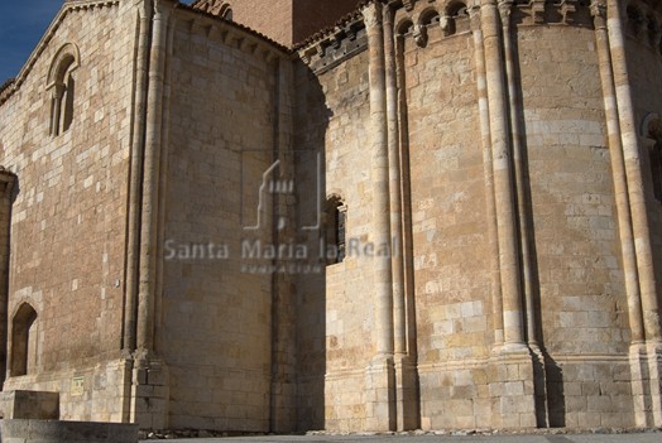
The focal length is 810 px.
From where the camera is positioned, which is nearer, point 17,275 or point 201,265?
point 201,265

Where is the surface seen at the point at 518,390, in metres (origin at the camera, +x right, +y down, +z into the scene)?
(3.08, 2.79, 13.62)

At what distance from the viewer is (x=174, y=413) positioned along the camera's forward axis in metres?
15.4

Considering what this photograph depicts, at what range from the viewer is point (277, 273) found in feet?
58.4

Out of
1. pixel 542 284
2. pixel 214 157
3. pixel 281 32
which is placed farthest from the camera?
pixel 281 32

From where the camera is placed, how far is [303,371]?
1725 centimetres

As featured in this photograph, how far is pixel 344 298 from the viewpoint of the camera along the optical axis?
16761 millimetres

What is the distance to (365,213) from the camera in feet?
55.5

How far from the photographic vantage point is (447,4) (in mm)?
16467

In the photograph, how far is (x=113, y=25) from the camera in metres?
18.0

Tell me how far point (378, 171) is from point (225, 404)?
5.60 metres

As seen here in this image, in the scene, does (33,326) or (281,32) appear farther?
(281,32)

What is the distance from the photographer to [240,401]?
16.5m

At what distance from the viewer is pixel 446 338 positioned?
15.0 meters

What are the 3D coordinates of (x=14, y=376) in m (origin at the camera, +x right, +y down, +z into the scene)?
(-7.57, 3.72, 19.02)

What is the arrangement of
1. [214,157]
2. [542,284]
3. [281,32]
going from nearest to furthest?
1. [542,284]
2. [214,157]
3. [281,32]

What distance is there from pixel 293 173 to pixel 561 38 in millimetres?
6504

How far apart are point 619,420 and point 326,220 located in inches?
285

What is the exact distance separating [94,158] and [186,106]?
239 cm

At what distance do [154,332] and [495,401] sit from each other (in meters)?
6.38

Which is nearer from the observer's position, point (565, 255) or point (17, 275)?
point (565, 255)

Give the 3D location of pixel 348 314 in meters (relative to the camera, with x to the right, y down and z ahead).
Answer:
(0.34, 1.90, 16.60)

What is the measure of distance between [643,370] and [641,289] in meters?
1.43
